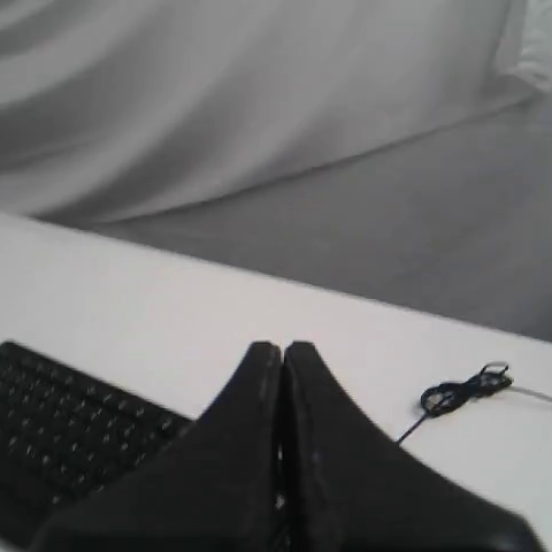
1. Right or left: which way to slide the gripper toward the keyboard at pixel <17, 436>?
Pretty sure it's left.
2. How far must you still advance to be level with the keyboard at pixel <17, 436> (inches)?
I'd say 10.8 inches.
